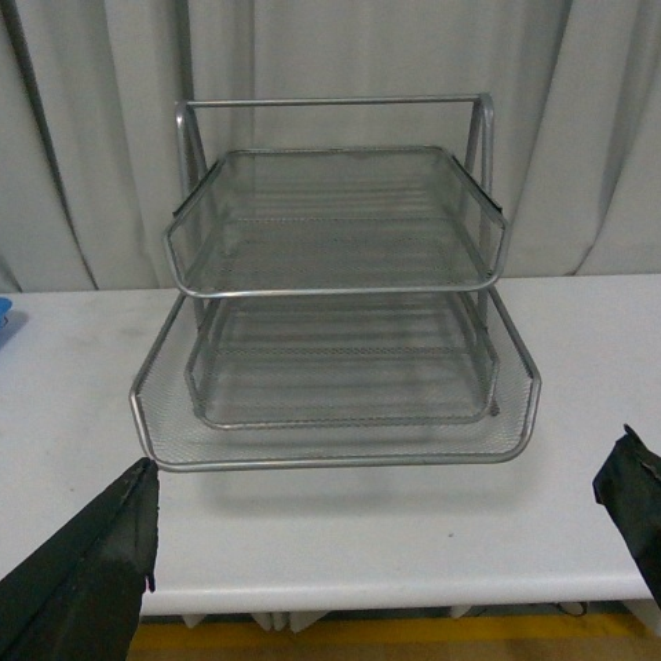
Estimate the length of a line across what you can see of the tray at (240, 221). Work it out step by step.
Physical size ≈ 26.1 cm
Edges: (171, 225), (501, 217)
Apparent size = √((501 − 171)² + (225 − 217)²) = 330 px
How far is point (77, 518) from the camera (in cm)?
8.1
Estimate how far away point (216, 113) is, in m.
0.621
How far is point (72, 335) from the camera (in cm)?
67.2
